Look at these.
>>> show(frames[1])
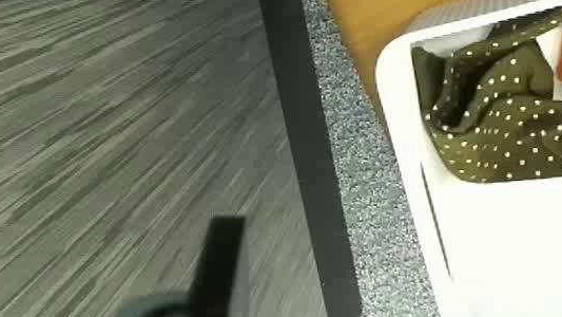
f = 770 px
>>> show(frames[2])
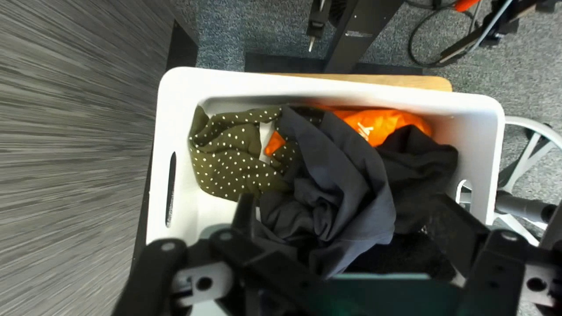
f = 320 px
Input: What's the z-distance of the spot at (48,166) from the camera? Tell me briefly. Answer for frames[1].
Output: Roughly 53.0 cm.
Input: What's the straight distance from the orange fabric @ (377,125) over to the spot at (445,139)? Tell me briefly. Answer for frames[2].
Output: approx 9.2 cm
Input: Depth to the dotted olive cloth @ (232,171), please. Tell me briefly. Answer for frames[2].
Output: Close to 48.0 cm.
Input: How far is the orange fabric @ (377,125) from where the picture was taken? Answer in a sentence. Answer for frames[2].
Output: The camera is 42.9 cm from the orange fabric @ (377,125).
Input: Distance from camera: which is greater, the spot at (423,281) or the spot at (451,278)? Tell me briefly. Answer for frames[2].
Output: Probably the spot at (451,278).
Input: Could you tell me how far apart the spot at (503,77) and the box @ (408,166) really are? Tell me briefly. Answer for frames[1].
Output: 10.6 cm or so.
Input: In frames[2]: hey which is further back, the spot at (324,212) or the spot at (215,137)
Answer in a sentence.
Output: That would be the spot at (215,137).
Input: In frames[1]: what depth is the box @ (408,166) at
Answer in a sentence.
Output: The camera is 52.2 cm from the box @ (408,166).
